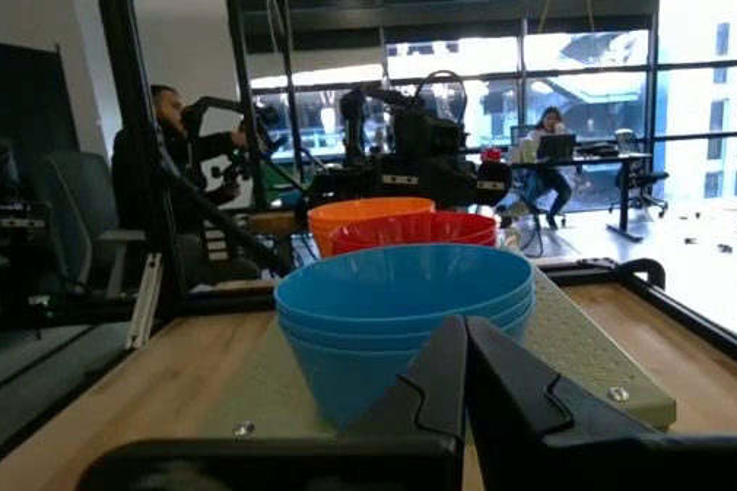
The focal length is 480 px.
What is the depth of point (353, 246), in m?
0.350
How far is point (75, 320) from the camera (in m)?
0.759
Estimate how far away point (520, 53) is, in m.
4.862
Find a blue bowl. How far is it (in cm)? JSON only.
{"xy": [380, 291], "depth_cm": 27.4}
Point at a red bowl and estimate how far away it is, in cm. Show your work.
Position in the image: (445, 227)
Edge pixels: (331, 236), (495, 227)
Apparent size = sqrt((495 - 331)^2 + (236 - 227)^2) = 164 px
Physical size: about 12.3 cm
Distance = focal length * physical size / apparent size = 480 * 12.3 / 164 = 36.0 cm
